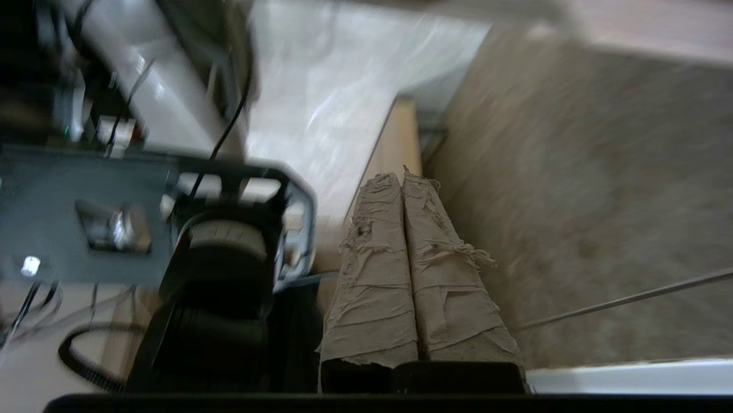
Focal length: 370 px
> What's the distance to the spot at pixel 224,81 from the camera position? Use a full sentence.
In this image, the depth of the spot at pixel 224,81 is roughly 56.2 centimetres.
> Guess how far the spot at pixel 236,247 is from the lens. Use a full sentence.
The distance from the camera to the spot at pixel 236,247 is 27.6 centimetres.
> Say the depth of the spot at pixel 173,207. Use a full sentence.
The spot at pixel 173,207 lies at roughly 30.6 centimetres from the camera.
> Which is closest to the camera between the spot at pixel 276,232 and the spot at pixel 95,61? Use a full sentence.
From the camera's viewpoint, the closer of the spot at pixel 276,232 and the spot at pixel 95,61 is the spot at pixel 276,232.
